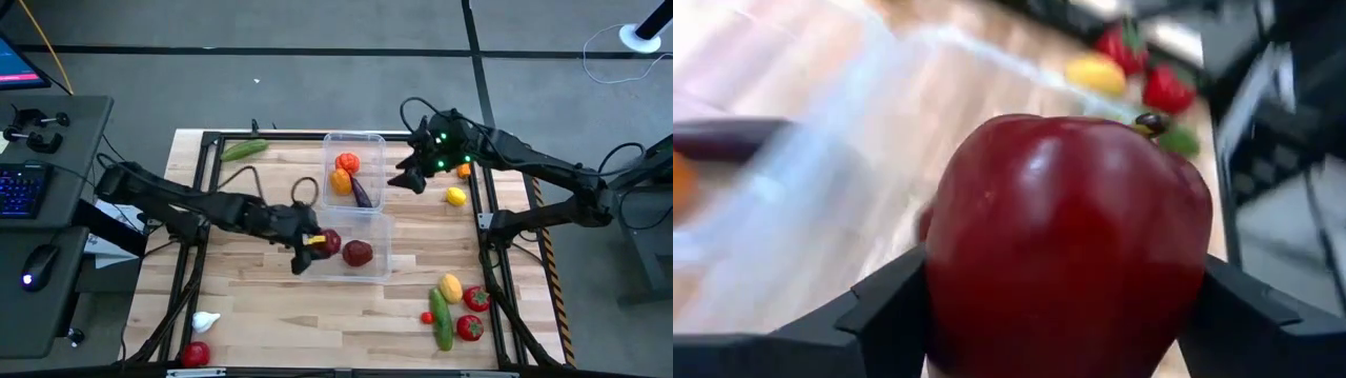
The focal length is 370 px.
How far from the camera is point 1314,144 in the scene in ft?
1.987

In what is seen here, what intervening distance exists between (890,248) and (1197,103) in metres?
0.504

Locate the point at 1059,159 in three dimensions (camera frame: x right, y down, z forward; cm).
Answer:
(0.9, -0.5, 6.8)

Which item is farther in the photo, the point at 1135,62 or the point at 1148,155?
the point at 1135,62

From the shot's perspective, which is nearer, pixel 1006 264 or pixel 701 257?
pixel 1006 264

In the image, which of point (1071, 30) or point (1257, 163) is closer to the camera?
point (1071, 30)

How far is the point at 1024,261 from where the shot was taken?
0.226 feet

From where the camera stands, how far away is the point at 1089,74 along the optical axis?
1.500 ft

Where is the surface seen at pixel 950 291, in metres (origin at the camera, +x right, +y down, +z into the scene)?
(-0.012, 0.022, 0.078)

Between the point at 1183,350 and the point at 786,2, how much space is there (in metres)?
0.508

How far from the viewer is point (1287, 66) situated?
1.722 ft

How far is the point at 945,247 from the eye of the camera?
0.080 m

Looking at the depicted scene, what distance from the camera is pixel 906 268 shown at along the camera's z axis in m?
0.086

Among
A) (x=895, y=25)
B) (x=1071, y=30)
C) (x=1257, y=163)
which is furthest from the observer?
(x=1257, y=163)

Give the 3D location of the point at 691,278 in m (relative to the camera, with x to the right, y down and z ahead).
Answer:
(-0.224, 0.063, 0.262)

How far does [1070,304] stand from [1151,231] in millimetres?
21

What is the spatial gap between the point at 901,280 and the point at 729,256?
0.894 feet

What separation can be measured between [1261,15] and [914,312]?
23.98 inches

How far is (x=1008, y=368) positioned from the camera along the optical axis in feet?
0.251

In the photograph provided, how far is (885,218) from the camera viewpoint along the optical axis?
0.329 m

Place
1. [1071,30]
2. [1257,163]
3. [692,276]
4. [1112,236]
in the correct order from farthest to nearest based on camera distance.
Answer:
[1257,163]
[1071,30]
[692,276]
[1112,236]

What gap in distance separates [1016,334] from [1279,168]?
29.79 inches

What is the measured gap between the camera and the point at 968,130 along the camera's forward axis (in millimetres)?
410
